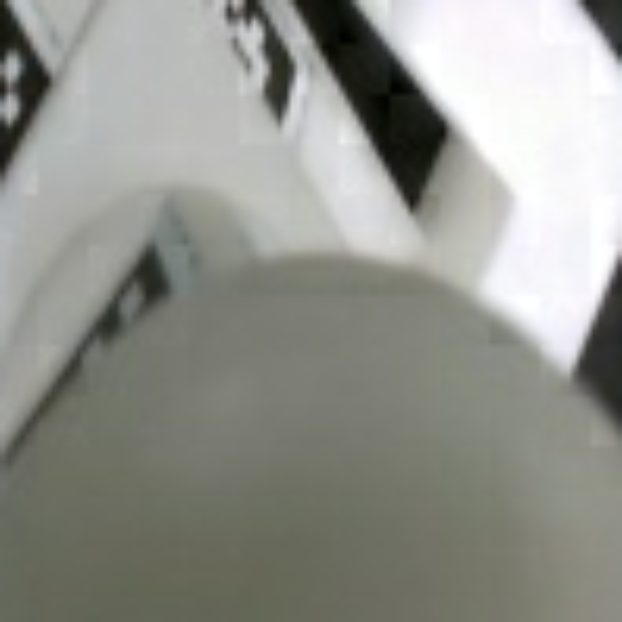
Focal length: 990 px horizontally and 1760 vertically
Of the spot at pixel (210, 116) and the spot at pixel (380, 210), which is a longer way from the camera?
The spot at pixel (380, 210).
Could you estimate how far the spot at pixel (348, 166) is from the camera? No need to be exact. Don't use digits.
Seventeen centimetres.
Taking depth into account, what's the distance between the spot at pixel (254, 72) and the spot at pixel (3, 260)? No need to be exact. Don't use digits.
Six centimetres.
